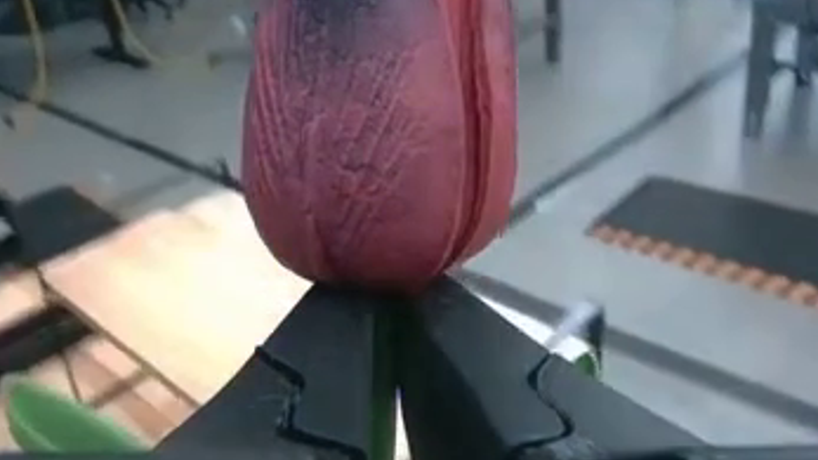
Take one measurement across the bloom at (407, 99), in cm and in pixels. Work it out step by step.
True span ≈ 3.4 cm
Edge pixels: (249, 83), (514, 110)
Span in the image = √((514 - 249)² + (110 - 83)²) = 266 px
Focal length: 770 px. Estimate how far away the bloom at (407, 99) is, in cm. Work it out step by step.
Depth = focal length × true span / span in the image = 770 × 3.4 / 266 = 9.8 cm
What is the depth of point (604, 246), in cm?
239.2
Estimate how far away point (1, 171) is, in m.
3.521
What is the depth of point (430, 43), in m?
0.091
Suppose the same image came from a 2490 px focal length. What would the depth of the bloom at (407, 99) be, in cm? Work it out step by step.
Depth = focal length × true span / span in the image = 2490 × 3.4 / 266 = 31.8 cm
